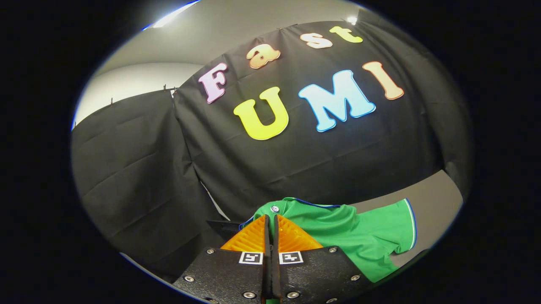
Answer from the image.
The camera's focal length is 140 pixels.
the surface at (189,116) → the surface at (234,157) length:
53.6 cm
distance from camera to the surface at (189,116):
87.7 cm
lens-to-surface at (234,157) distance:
86.2 cm
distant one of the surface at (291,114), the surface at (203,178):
the surface at (203,178)
